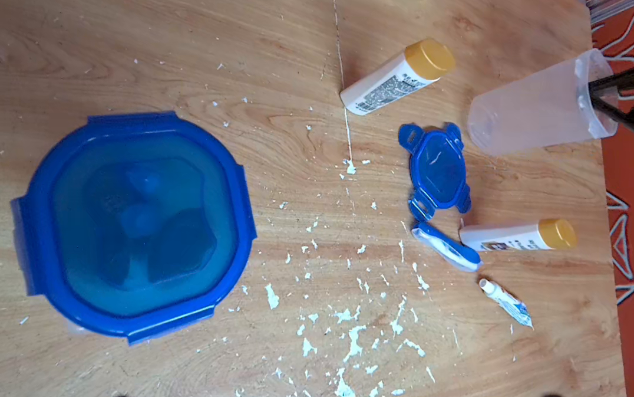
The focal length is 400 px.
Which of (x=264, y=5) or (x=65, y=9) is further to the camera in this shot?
(x=264, y=5)

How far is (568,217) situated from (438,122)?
0.295m

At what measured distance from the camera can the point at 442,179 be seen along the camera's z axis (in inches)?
17.81

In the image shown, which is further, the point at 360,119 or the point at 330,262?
the point at 360,119

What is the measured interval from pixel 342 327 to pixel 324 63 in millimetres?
241

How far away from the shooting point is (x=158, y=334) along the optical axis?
163 millimetres

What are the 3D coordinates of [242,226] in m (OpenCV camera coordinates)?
(-0.034, 0.012, 0.185)

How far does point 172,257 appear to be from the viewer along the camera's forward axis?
0.551 feet

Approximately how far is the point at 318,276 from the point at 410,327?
0.123m

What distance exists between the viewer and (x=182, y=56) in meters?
0.326

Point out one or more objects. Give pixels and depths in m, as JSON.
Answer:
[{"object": "closed tub", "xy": [133, 222], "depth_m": 0.163}]

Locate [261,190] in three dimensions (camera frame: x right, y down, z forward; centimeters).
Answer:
(-4.7, -0.7, 34.8)

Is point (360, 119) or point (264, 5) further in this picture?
point (360, 119)

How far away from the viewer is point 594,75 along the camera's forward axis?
0.397 meters

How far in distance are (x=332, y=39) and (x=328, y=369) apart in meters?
0.301

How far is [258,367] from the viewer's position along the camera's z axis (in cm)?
32.8

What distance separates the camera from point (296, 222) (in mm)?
361

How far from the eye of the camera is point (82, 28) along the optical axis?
293 millimetres
